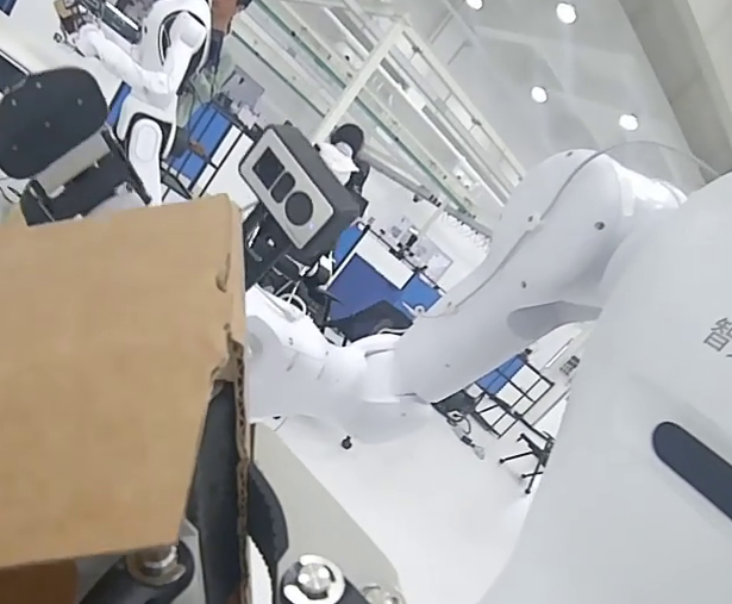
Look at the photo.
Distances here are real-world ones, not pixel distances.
* **est. distance the spot at pixel (424, 478) to the spot at pixel (477, 145):** 406 cm
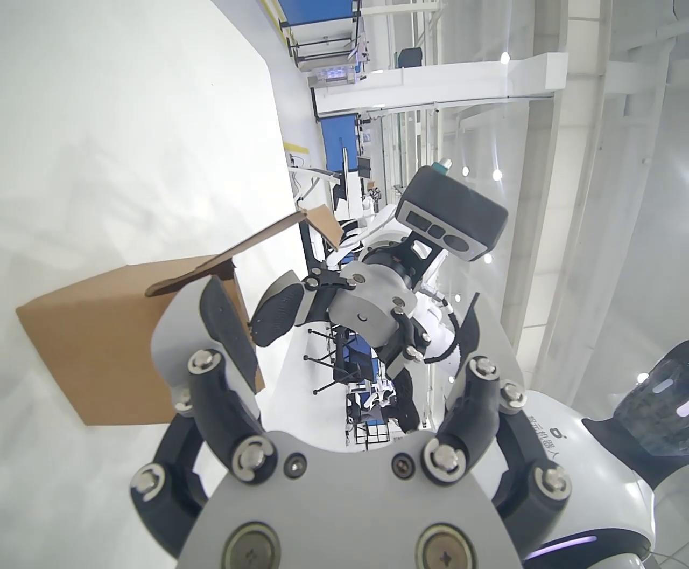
* **est. distance the spot at pixel (311, 374) to the spot at pixel (283, 321):** 326 cm
